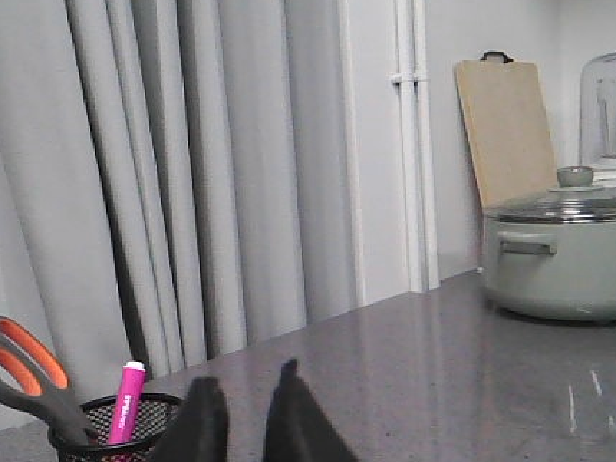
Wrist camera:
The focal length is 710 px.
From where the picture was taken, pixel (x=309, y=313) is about 98.7 cm away.
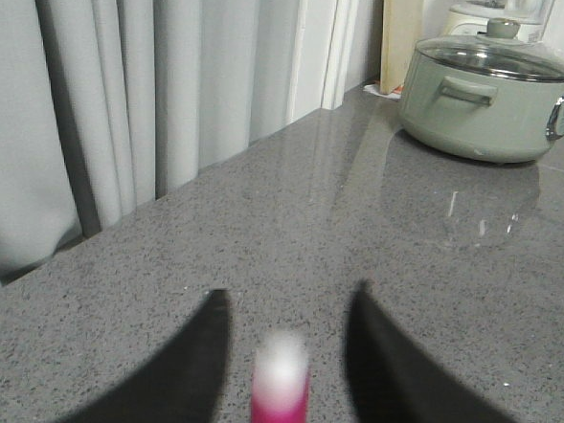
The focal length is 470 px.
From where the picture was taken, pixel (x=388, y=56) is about 89.7 cm away.
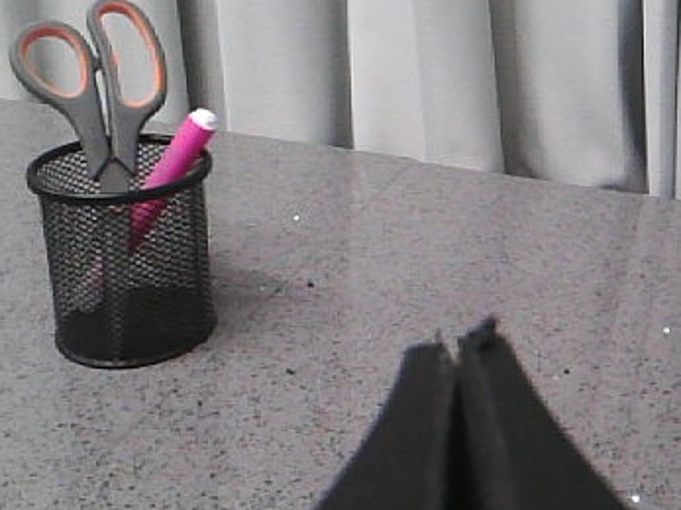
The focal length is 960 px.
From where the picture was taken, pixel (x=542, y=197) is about 70.3 cm away.
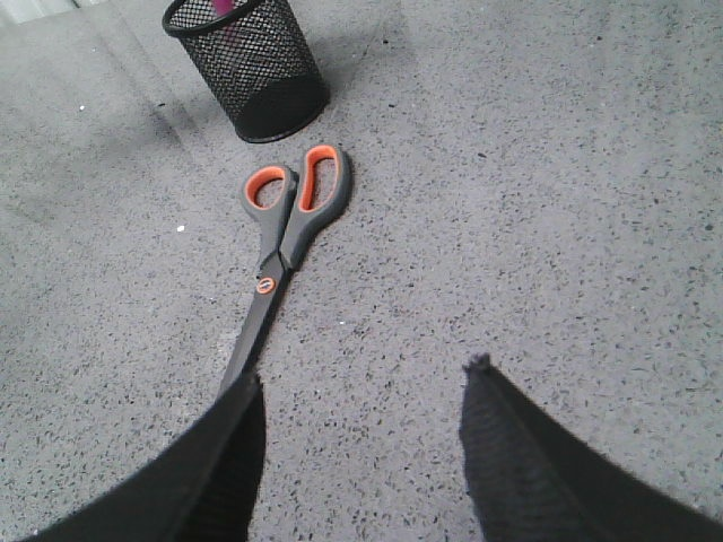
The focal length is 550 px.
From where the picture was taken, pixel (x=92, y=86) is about 62.9 cm away.
